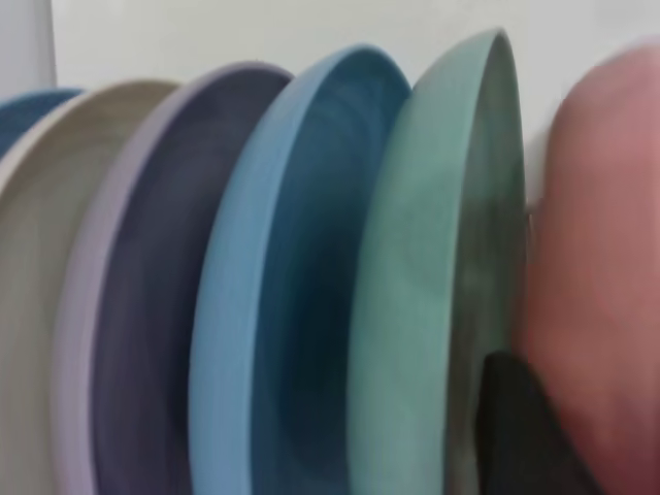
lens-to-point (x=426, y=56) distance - 31.0 cm
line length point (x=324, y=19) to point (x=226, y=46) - 5.5 cm
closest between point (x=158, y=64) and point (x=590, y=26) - point (x=590, y=26)
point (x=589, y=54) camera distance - 28.8 cm
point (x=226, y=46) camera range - 33.7 cm
